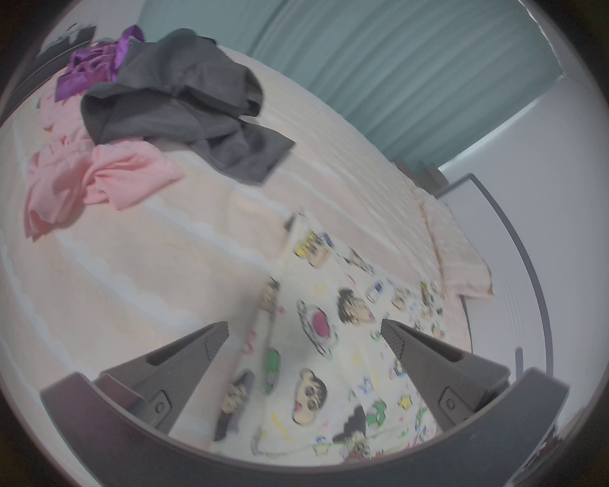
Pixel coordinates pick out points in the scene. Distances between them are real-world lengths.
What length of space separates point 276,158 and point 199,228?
0.443 ft

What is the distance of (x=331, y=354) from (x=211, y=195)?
0.207 metres

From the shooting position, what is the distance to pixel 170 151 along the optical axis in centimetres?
14.1

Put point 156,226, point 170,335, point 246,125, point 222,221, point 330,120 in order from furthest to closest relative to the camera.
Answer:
1. point 330,120
2. point 246,125
3. point 222,221
4. point 156,226
5. point 170,335

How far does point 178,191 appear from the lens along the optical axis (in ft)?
0.444

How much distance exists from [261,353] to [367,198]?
378mm

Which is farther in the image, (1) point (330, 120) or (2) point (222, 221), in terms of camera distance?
(1) point (330, 120)

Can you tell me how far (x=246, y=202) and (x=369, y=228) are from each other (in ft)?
0.781

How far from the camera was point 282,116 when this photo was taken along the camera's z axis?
336mm

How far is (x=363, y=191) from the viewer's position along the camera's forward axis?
0.384 m

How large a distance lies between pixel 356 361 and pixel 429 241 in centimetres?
67.8

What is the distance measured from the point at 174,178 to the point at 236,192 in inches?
2.69

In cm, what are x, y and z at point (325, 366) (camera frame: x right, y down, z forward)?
(2.1, 12.3, 13.8)

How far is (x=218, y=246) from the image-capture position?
138mm

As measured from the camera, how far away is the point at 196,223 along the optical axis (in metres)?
0.135

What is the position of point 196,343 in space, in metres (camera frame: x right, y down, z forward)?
(-0.050, 0.047, 0.061)

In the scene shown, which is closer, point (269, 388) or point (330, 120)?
point (269, 388)

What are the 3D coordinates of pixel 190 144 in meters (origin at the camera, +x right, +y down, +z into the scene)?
(-0.138, -0.121, 0.156)

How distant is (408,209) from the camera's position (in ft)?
1.999

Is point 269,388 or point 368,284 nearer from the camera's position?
point 269,388

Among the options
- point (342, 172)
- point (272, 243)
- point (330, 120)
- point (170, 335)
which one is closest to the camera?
point (170, 335)

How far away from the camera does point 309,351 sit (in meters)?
0.139

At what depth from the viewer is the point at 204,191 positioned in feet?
0.498
